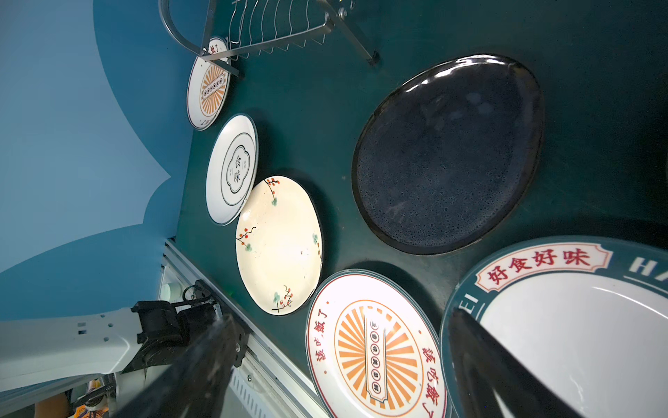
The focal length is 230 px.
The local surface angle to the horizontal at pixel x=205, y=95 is 2°.
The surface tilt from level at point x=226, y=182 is 5°.
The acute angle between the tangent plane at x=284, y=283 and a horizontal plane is 5°.
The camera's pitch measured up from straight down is 36°.
